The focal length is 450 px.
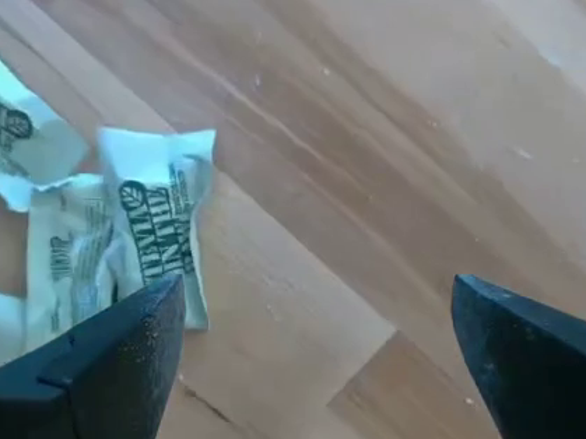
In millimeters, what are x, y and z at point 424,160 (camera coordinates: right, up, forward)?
(38, 17, 134)

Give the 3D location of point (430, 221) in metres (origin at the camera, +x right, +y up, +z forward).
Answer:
(0.040, -0.001, 0.135)

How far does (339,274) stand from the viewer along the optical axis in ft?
0.447

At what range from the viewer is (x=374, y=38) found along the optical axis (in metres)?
0.131

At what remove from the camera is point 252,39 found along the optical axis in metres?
0.131

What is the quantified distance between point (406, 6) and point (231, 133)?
2.46 inches

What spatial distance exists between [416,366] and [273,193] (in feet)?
0.222

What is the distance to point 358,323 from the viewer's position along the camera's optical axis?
13.7 centimetres

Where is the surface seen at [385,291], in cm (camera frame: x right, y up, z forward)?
(2.8, -2.1, 13.7)

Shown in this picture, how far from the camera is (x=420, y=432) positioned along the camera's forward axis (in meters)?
0.140

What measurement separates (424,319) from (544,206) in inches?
1.91

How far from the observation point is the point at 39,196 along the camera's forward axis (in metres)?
0.132

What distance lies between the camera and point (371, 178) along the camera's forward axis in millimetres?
134

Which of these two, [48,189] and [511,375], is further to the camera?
[48,189]

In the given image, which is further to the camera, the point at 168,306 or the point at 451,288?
the point at 451,288

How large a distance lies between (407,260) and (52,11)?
12.9 centimetres

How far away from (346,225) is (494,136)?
50 mm

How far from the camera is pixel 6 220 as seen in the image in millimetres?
136

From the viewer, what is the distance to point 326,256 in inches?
5.36

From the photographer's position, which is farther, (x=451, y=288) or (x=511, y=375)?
(x=451, y=288)

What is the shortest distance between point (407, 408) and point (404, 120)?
0.087 meters
